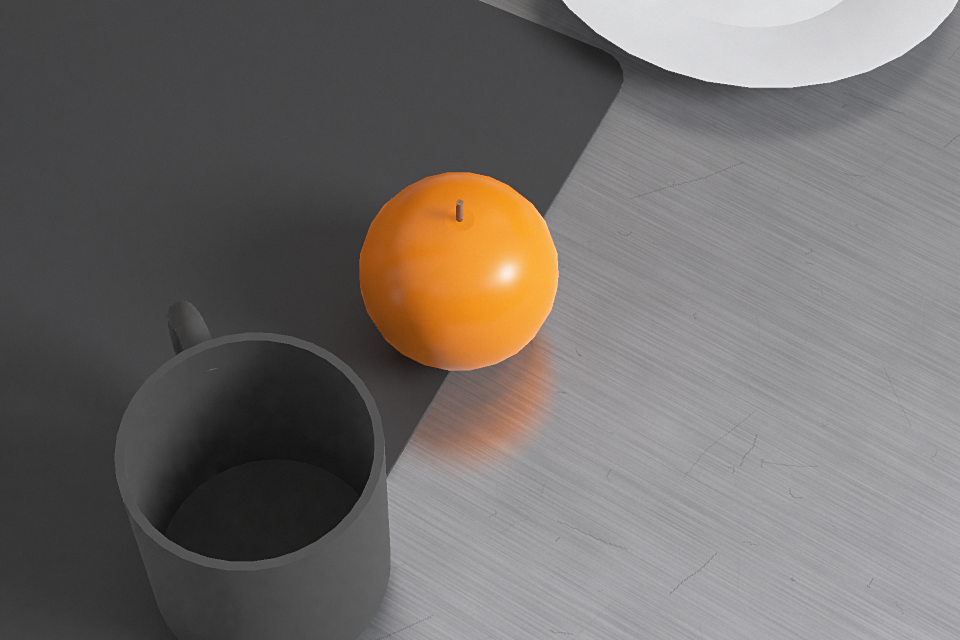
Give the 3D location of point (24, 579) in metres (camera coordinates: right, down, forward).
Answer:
(-0.159, 0.090, 0.639)

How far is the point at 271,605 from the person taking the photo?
573 mm

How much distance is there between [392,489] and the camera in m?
0.663

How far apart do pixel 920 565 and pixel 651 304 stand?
141mm

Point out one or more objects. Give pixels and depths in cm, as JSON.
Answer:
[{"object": "mug", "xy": [256, 487], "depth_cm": 65.5}]

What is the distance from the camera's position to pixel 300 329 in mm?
695

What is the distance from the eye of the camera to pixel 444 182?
656mm

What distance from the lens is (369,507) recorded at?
0.565 m

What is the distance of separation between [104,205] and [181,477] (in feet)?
0.454

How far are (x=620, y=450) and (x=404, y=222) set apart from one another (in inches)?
4.59

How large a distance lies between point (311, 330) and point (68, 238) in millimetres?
105

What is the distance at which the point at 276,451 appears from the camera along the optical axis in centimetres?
65.6

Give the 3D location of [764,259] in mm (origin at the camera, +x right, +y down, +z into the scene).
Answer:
(111, -24, 719)

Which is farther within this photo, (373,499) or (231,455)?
(231,455)

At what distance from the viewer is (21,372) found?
0.683 m

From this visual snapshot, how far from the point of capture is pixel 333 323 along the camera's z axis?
0.697 metres

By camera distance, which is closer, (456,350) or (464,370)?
(456,350)

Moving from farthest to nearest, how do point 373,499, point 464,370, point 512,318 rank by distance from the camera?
point 464,370, point 512,318, point 373,499
